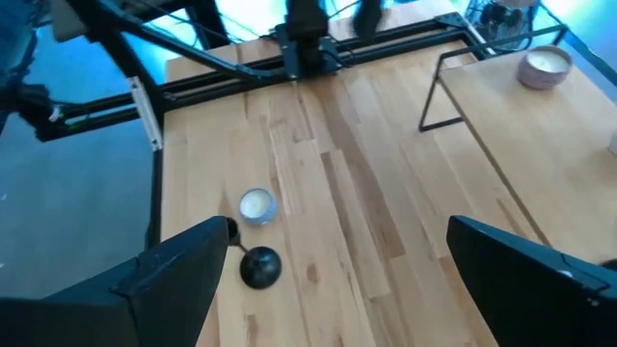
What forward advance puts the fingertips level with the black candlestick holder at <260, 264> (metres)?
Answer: 0.319
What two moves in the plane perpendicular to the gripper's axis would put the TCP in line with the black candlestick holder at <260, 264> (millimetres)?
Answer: left: 98; down: 252
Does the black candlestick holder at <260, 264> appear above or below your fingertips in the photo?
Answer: below
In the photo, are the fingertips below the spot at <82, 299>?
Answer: no
